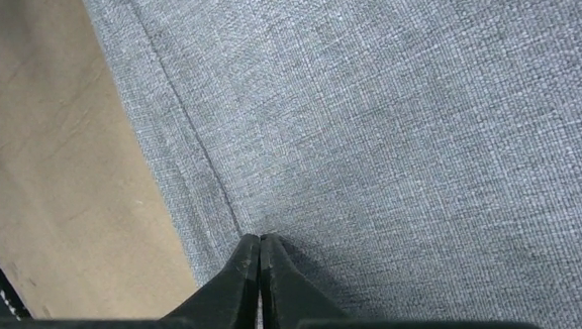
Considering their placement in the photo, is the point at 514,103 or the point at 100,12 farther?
the point at 100,12

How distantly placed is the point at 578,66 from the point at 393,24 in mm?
43

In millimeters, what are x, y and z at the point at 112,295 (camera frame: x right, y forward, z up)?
(-88, 207, -64)

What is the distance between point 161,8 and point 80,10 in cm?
5.1

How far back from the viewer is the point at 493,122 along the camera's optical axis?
112mm

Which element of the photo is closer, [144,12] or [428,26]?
[428,26]

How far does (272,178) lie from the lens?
0.144m

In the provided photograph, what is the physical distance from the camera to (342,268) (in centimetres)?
13.8

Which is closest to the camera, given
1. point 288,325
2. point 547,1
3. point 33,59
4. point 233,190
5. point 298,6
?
point 288,325

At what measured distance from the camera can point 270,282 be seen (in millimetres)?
99

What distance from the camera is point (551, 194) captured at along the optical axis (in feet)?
0.355

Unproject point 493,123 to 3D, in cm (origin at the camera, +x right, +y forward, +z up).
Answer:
(5.0, 11.2, 1.0)

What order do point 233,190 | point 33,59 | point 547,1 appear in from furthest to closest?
point 33,59 → point 233,190 → point 547,1

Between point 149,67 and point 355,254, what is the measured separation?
0.322 feet

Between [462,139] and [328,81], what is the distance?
0.040 meters

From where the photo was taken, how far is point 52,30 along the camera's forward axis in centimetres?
19.1

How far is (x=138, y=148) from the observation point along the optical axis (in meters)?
0.178

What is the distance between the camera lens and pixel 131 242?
191 mm

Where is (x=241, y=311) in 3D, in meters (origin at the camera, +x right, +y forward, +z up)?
(-0.009, 0.080, -0.028)

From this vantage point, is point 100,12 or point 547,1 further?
point 100,12

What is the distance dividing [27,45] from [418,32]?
0.587ft

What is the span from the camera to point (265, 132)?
0.142 metres

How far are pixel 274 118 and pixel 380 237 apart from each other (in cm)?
4.9
